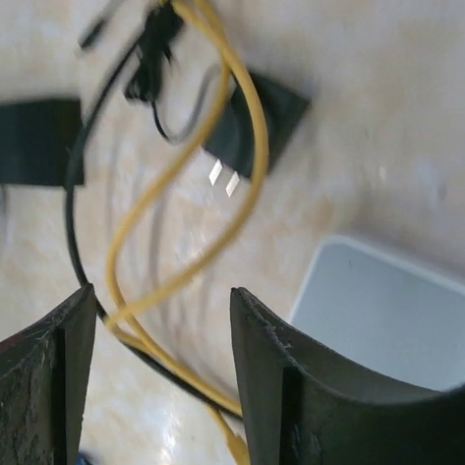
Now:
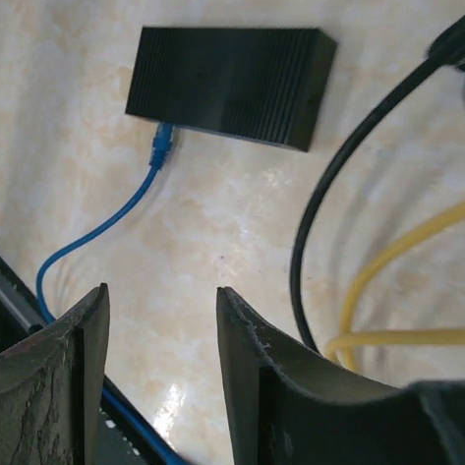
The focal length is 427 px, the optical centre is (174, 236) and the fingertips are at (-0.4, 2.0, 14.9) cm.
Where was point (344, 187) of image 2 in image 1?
[113, 207]
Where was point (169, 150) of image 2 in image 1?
out of view
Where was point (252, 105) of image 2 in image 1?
[32, 159]
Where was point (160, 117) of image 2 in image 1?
out of view
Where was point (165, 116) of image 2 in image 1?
out of view
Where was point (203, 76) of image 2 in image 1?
out of view
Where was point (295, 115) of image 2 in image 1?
[56, 161]
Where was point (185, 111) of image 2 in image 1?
out of view
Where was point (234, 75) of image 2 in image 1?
[15, 139]
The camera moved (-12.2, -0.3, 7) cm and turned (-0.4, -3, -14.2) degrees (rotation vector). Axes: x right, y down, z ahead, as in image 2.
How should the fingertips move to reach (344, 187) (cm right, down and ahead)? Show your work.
In image 1: (113, 207)
Lens distortion: small
Corrected for the turn = (113, 207) rotated by (0.4, 3, 14.2) degrees = (145, 193)
Disparity in x = 145 − 344 = -199 px
Pixels from centre = 145 − 174 = -29 px
Depth = (focal length × move right − pixels from centre × move ahead) ÷ disparity = (427 × (-12.2) − (-29) × 7) ÷ (-199) = (-5209.4 − (-203)) ÷ (-199) = -5006.4 ÷ (-199) = 25.2 cm
Right of the camera = (x − centre x) × depth ÷ focal length = (344 − 174) × 25.2 ÷ 427 = 10.0 cm
Down from the camera = (y − centre y) × depth ÷ focal length = (187 − 236) × 25.2 ÷ 427 = -2.9 cm
Offset = (right, down, depth) − fingertips = (10.0, -2.9, 25.2) − (-0.4, 2.0, 14.9) = (10.4, -4.9, 10.3) cm
Between the fingers? no
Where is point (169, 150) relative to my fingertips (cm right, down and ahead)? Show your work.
In image 1: out of view, so can't triangulate
Depth by eye ≈ 31.7 cm
Right of the camera = (x − centre x) × depth ÷ focal length = (169 − 174) × 31.7 ÷ 427 = -0.4 cm
Down from the camera = (y − centre y) × depth ÷ focal length = (150 − 236) × 31.7 ÷ 427 = -6.4 cm
Offset = (right, down, depth) − fingertips = (-0.4, -6.4, 31.7) − (-0.4, 2.0, 14.9) = (0.0, -8.4, 16.8) cm
Between the fingers? no
